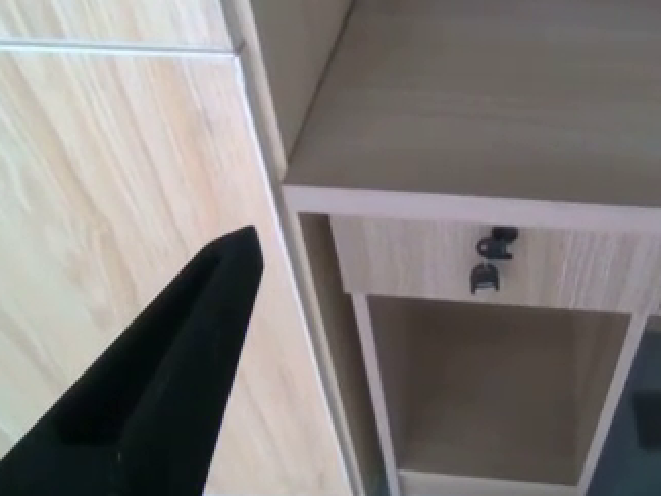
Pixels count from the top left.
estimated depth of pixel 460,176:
19.8 inches
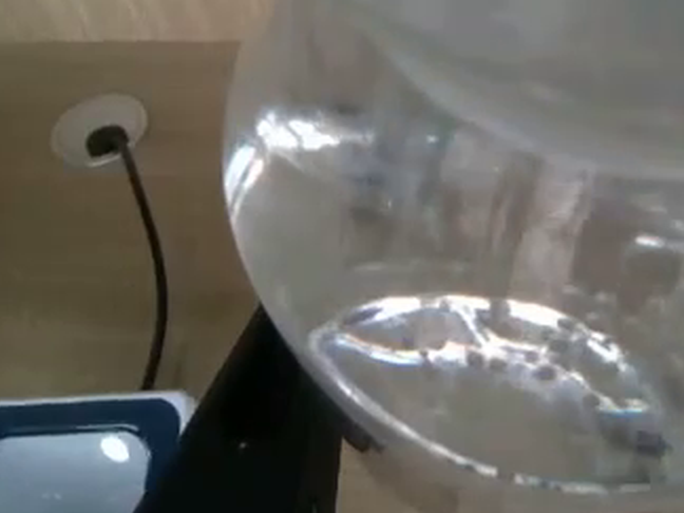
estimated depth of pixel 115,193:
16.7 inches
